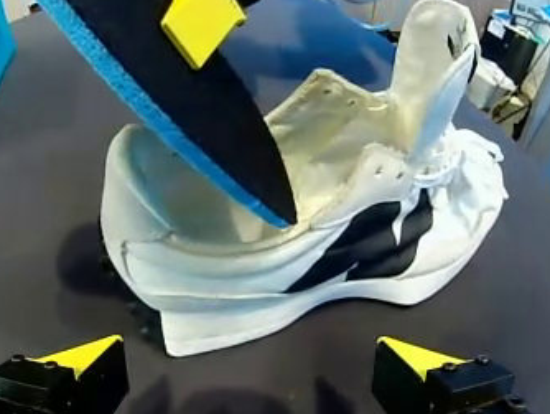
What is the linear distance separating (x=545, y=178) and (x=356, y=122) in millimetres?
319

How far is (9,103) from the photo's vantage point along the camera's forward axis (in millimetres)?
355

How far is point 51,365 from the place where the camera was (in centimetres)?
6.6

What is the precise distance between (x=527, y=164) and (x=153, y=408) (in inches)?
17.71

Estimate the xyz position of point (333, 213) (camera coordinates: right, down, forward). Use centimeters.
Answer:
(2.4, 0.3, 14.3)

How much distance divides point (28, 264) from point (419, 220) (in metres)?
0.270

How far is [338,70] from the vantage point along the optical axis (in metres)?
0.433

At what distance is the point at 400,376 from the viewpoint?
0.295ft

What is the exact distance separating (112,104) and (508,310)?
0.433m

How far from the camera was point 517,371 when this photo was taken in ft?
0.603

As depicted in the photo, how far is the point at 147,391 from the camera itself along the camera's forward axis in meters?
0.169

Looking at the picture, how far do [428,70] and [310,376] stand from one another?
0.179m

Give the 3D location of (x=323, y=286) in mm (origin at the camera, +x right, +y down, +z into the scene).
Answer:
(27, 43, 186)

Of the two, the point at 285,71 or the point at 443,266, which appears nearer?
the point at 443,266

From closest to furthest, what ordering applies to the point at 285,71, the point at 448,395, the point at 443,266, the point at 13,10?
the point at 448,395 → the point at 443,266 → the point at 285,71 → the point at 13,10

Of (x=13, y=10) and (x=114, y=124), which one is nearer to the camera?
(x=114, y=124)

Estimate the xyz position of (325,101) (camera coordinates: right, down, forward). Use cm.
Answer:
(2.7, -5.6, 17.9)

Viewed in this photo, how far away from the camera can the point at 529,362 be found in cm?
18.8

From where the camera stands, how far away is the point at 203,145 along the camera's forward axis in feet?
0.315

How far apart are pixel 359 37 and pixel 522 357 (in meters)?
0.519

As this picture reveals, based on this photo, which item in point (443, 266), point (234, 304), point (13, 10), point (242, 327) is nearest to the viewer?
point (234, 304)

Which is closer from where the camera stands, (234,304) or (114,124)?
(234,304)

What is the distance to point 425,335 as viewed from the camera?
20.4 centimetres
